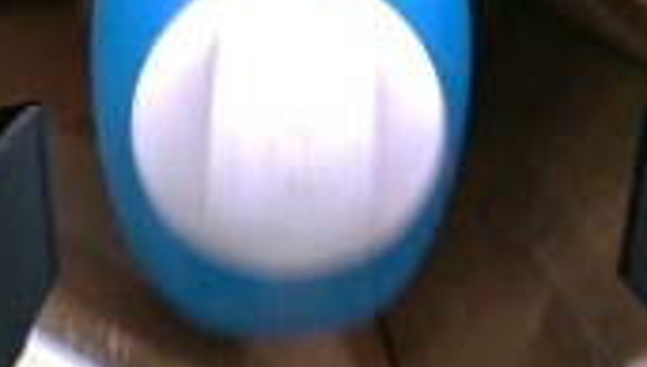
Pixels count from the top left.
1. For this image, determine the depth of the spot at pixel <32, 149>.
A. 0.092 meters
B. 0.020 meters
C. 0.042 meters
A
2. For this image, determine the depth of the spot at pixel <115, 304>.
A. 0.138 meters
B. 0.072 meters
A
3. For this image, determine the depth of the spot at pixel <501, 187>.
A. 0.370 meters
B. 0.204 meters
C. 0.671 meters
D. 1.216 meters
B
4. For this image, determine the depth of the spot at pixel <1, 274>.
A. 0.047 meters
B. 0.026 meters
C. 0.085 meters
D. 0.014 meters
C
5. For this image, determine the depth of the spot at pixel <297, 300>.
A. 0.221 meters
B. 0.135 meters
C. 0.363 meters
B
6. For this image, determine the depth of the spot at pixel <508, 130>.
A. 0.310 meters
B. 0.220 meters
B
